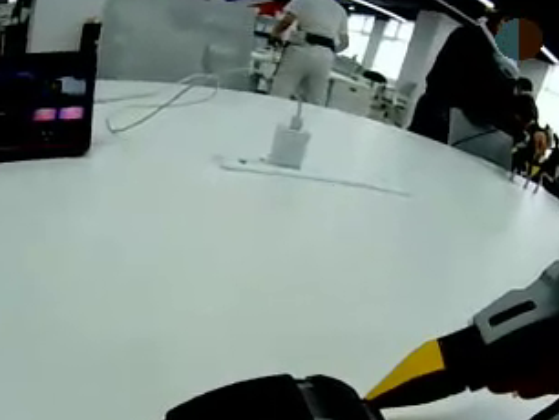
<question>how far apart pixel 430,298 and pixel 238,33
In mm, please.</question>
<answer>My estimate is 1004 mm.</answer>
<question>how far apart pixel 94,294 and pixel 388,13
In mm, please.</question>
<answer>My estimate is 6919 mm.</answer>
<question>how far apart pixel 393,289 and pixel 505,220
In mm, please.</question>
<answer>My estimate is 496 mm.</answer>
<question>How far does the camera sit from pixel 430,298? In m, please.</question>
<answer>Depth: 0.321 m.</answer>
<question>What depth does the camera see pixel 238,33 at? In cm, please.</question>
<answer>It's roughly 107.6 cm from the lens.</answer>
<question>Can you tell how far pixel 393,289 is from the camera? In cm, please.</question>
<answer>Pixel 393,289 sits about 31.7 cm away.</answer>
